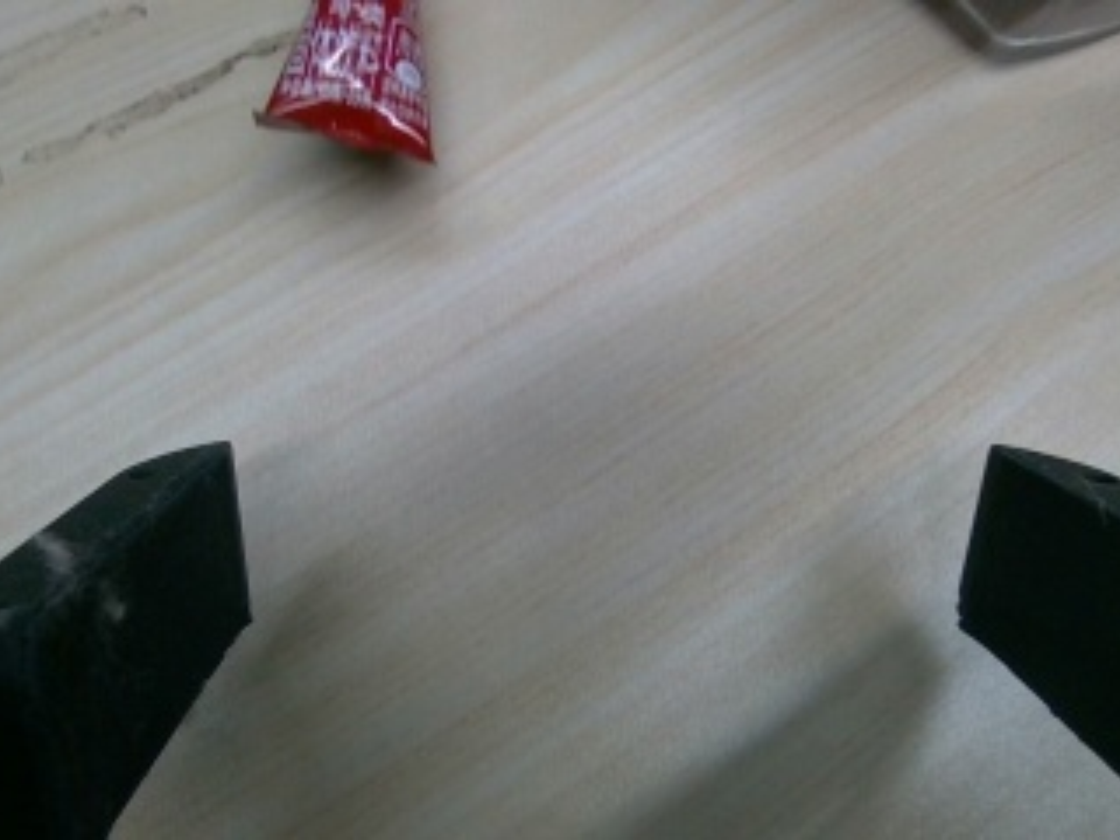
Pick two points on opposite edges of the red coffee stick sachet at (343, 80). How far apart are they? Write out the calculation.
Real size ≈ 2.2 cm
Endpoints: (281, 80), (425, 80)
Size in pixels = 425 - 281 = 144 px
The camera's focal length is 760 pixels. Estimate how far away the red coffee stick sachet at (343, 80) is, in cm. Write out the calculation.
Depth = focal length × real size / size in pixels = 760 × 2.2 / 144 = 11.6 cm
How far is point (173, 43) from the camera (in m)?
0.142
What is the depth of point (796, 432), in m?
0.113
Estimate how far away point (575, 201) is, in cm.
12.9
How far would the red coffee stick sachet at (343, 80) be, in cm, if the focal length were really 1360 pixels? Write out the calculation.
Depth = focal length × real size / size in pixels = 1360 × 2.2 / 144 = 20.8 cm
